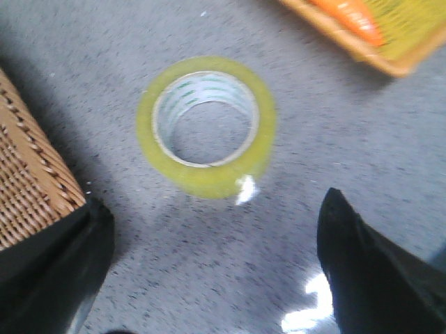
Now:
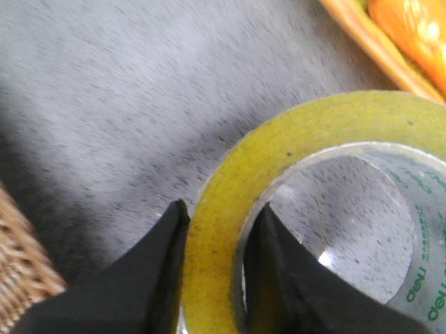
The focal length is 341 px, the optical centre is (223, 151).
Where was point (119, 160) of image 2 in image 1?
[92, 79]
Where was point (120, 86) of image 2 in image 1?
[95, 32]
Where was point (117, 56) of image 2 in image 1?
[94, 14]
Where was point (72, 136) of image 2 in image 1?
[60, 67]
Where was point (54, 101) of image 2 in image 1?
[49, 46]
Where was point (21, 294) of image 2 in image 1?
[14, 167]
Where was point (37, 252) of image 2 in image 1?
[22, 102]
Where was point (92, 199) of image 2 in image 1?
[71, 106]
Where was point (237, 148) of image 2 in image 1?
moved
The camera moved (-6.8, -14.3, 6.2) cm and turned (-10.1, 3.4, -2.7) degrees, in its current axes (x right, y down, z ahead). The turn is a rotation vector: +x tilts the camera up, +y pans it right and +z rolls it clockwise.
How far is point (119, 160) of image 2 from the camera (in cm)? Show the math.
In image 1: (92, 79)
Lens distortion: small
Without the rotation = (92, 79) rotated by (10.1, -3.4, 2.7) degrees = (65, 3)
Disparity in y = 3 − 160 = -157 px
Pixels from centre = 3 − 151 = -148 px
Depth = (focal length × move down − pixels from centre × move ahead) / disparity = (341 × (-14.3) − (-148) × 6.2) / (-157) = (-4876.3 − (-917.6)) / (-157) = -3958.7 / (-157) = 25.2 cm
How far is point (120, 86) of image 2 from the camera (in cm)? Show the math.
In image 1: (95, 32)
Lens distortion: small
Without the rotation = (95, 32) rotated by (10.1, -3.4, 2.7) degrees = (67, -52)
Disparity in y = -52 − 86 = -138 px
Pixels from centre = -52 − 151 = -203 px
Depth = (focal length × move down − pixels from centre × move ahead) / disparity = (341 × (-14.3) − (-203) × 6.2) / (-138) = (-4876.3 − (-1258.6)) / (-138) = -3617.7 / (-138) = 26.2 cm
